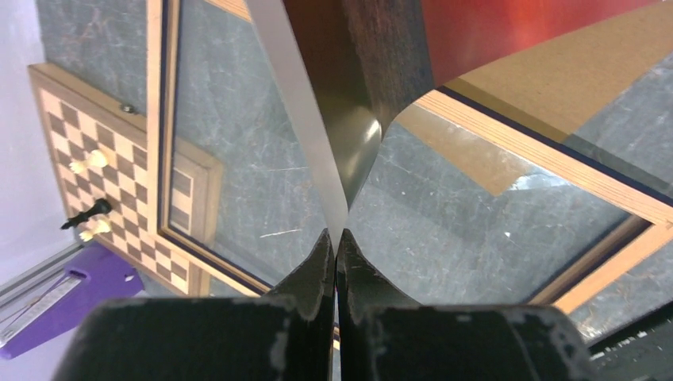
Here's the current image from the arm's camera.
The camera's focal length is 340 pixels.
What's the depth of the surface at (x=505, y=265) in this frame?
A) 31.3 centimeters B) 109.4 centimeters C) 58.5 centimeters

A) 31.3 centimeters

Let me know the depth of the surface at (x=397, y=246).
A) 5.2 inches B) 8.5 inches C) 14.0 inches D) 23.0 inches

C) 14.0 inches

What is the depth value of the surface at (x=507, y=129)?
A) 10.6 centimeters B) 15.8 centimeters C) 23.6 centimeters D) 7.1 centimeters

C) 23.6 centimeters

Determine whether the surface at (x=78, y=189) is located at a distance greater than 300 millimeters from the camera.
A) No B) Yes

B) Yes

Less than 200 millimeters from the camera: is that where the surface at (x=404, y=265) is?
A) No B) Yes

A) No

